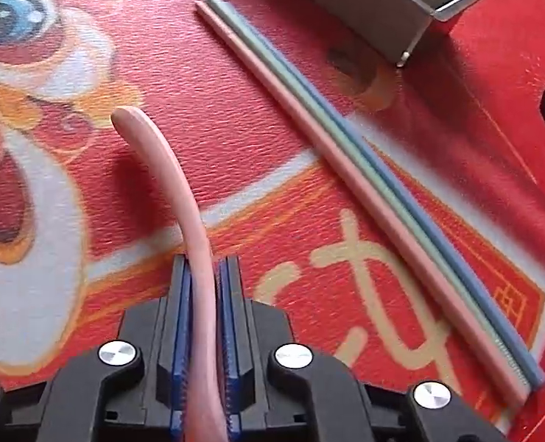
the surface at column 421, row 50 depth value (cm): 23.6
the surface at column 441, row 249 depth value (cm): 16.5
the surface at column 331, row 206 depth (cm): 16.8
3D dist the surface at column 349, row 293 to the surface at column 250, row 132 (cm): 7.1
sensor-to-surface at column 374, row 143 distance (cm): 19.2
the surface at column 349, row 293 range from camera (cm): 15.2
the surface at column 173, row 142 camera depth (cm): 15.9
distance from camera to the surface at column 250, row 132 (cm): 17.3
